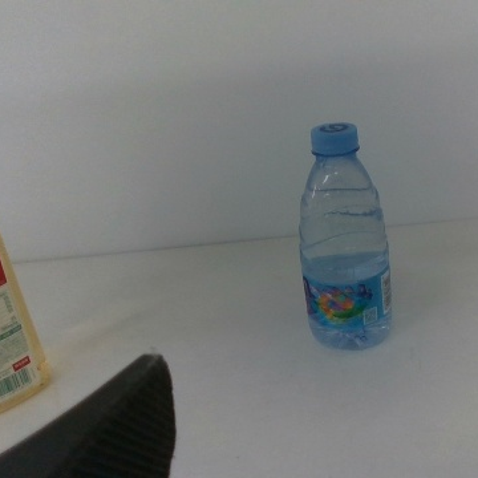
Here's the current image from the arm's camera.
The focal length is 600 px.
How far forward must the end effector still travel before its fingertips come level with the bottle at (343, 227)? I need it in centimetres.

28.5 centimetres in the pointing direction.

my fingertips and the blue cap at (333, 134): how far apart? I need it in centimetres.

Estimated at 28.9 centimetres.

